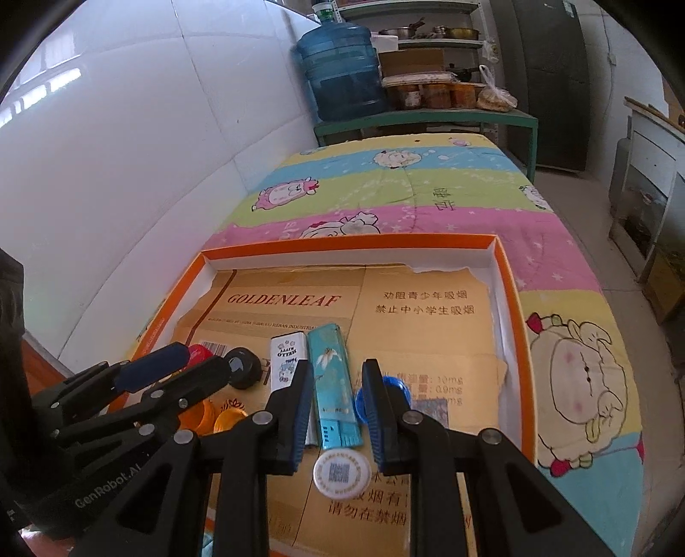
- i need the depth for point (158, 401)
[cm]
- around 8.7 cm
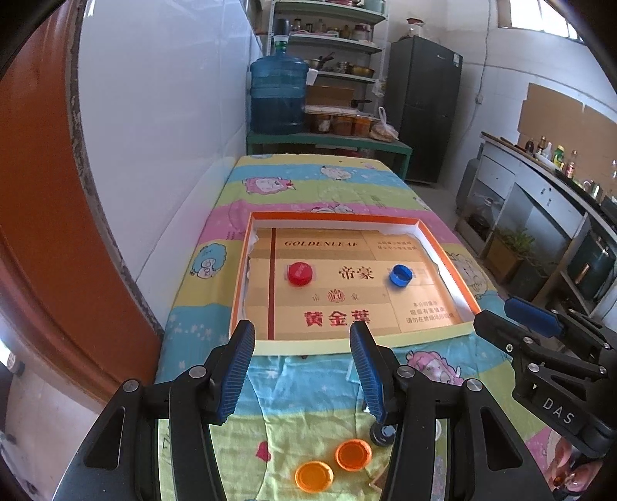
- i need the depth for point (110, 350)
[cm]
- around 13.9 cm
